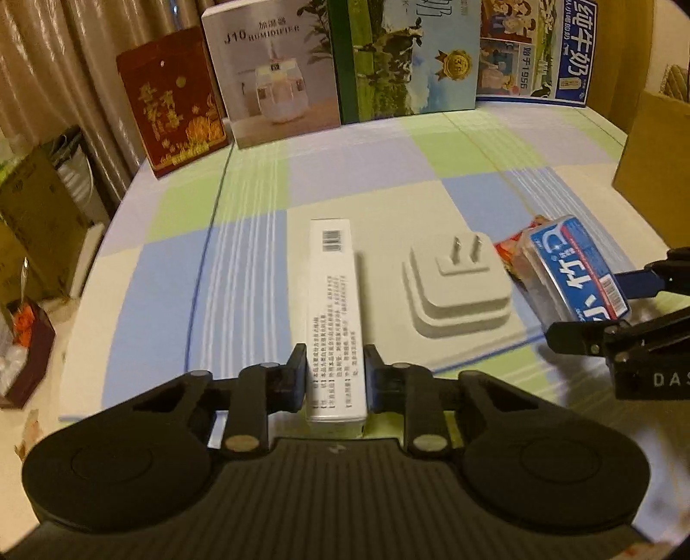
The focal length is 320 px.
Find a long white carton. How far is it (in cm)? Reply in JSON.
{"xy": [334, 302], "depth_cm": 14.7}
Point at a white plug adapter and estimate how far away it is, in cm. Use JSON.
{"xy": [457, 284], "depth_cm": 17.1}
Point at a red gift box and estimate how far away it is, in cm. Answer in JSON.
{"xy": [173, 104], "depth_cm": 30.0}
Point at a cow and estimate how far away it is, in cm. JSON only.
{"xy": [406, 56], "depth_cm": 31.6}
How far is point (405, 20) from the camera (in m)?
0.279
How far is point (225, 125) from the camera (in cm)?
39.0
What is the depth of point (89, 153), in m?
0.948
